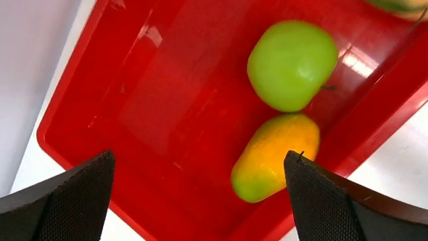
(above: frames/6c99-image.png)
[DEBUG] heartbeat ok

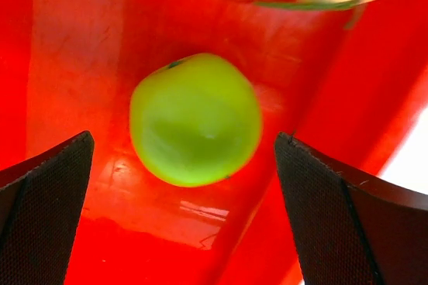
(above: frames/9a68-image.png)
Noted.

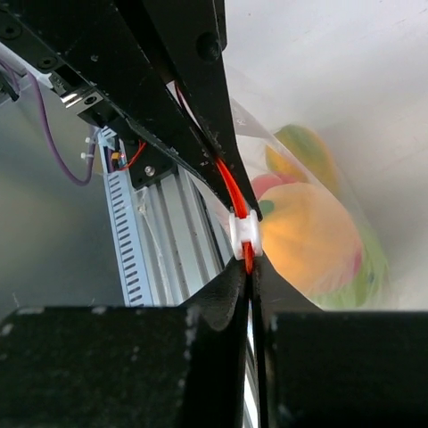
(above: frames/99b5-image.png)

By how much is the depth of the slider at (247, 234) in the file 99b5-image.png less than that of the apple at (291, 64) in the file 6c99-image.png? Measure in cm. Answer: 10.3 cm
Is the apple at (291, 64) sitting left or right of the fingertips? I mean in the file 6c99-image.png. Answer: Right
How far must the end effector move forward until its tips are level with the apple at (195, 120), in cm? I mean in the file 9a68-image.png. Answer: Approx. 2.1 cm
